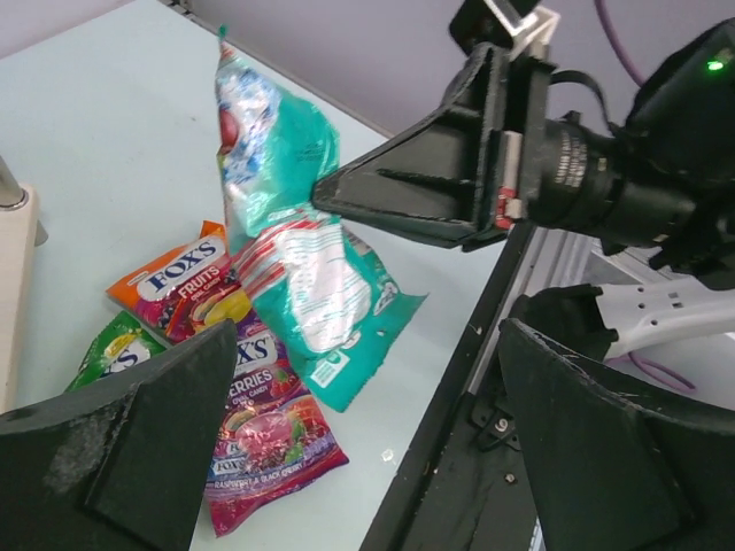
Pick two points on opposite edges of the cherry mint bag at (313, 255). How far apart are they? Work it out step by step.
Real size ≈ 14.1 cm
Edges: (216, 74), (376, 371)
Size in the image = sqrt((376 - 216)^2 + (371 - 74)^2) = 337 px
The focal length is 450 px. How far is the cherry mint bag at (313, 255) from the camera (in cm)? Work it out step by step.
Distance from the camera = focal length * real size / size in the image = 450 * 14.1 / 337 = 18.8 cm
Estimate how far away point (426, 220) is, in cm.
21.8
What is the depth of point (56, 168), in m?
0.525
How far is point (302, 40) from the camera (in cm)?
73.4
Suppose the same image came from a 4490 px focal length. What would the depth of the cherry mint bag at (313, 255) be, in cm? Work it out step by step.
Distance from the camera = focal length * real size / size in the image = 4490 * 14.1 / 337 = 187.9 cm
